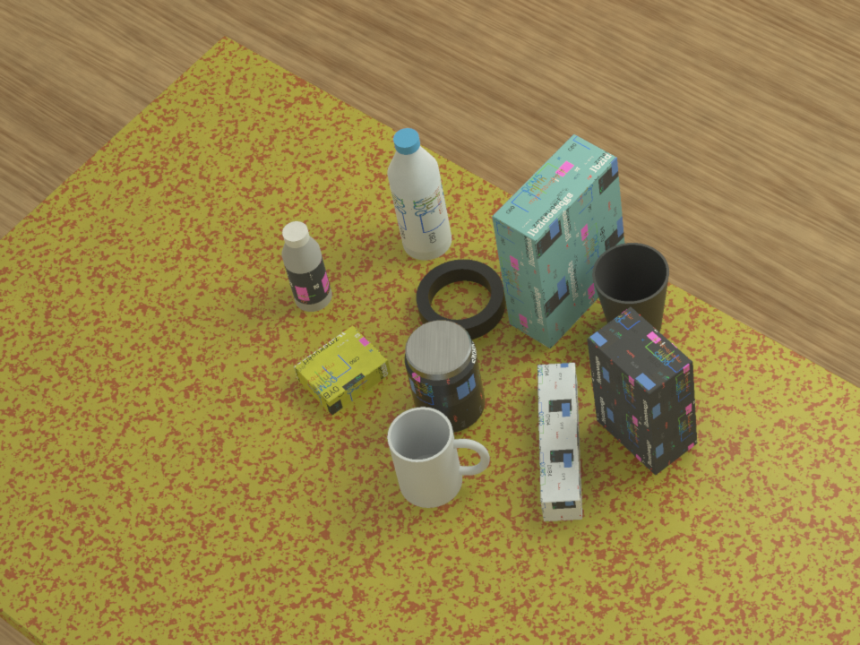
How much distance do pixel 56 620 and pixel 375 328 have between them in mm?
515

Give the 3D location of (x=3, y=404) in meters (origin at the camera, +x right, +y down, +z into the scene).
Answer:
(-0.515, 0.099, 2.640)

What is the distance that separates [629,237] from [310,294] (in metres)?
1.04

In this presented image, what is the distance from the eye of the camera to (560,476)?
243.0cm

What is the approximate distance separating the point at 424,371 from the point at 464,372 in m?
0.05

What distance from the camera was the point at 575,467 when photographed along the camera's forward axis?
7.987ft

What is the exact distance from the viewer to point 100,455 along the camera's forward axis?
101.45 inches

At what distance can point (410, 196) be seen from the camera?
2.59m

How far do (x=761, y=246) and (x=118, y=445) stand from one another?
1.33m

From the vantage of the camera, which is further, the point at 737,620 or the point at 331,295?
the point at 331,295

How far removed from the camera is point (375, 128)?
9.278ft

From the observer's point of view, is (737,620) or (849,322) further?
(849,322)

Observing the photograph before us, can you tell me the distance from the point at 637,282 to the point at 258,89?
626 millimetres

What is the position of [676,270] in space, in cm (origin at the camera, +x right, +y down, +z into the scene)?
(39.6, -8.4, 351.2)

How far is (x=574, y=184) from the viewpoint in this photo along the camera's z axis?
2.46 metres

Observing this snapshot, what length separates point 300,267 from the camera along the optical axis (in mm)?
2593

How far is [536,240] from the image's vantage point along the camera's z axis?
2.42 meters

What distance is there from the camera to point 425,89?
381.5 centimetres

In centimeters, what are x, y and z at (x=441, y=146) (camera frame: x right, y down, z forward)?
(1.9, -30.0, 373.2)

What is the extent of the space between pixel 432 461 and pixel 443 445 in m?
0.09

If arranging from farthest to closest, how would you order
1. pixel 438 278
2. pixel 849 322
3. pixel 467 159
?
pixel 467 159
pixel 849 322
pixel 438 278

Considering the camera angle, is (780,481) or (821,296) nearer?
(780,481)

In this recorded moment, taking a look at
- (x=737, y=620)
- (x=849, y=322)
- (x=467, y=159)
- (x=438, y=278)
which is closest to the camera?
(x=737, y=620)
